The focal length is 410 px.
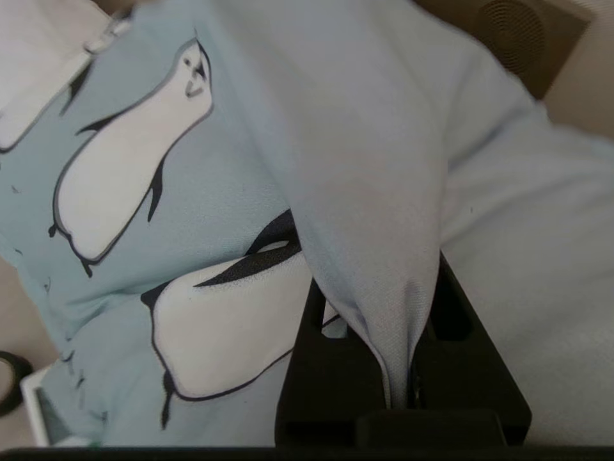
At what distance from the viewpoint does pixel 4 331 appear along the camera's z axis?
0.411 m

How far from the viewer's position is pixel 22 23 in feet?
1.696

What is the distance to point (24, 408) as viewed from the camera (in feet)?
1.253

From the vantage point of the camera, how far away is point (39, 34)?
1.671 feet

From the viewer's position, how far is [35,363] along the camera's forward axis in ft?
1.292

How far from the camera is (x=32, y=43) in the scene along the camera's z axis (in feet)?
1.638
